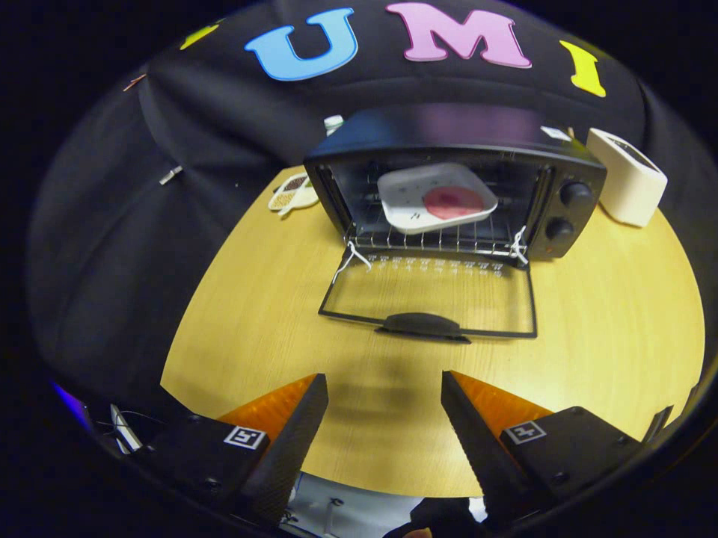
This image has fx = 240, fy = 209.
<question>Can you tell how far the spot at pixel <483, 299> is from the camera? I need it in inches.</question>
<answer>11.0 inches</answer>
<question>Which is farther away in this picture, the spot at pixel <226, 126> or the spot at pixel <538, 212>?</question>
<answer>the spot at pixel <226, 126></answer>
<question>What's the distance to the spot at pixel <230, 347> from the camera position? I need it in inches.</question>
<answer>14.2 inches</answer>
<question>Report the depth difference of the spot at pixel <380, 111> with respect to the spot at pixel <267, 422>. I need it in inches.</question>
<answer>8.8 inches</answer>
